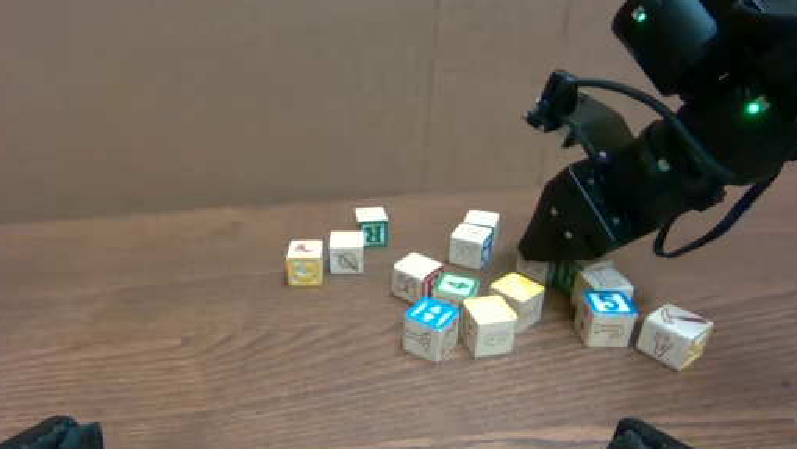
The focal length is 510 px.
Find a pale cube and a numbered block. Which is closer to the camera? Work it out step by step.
Pale cube: at (416, 268), depth ~ 41.9 cm
Numbered block: at (607, 312), depth ~ 35.7 cm
Compare the depths: 35.7 < 41.9
Closer to the camera: numbered block
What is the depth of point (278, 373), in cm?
35.9
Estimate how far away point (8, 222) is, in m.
0.64
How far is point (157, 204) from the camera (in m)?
0.64
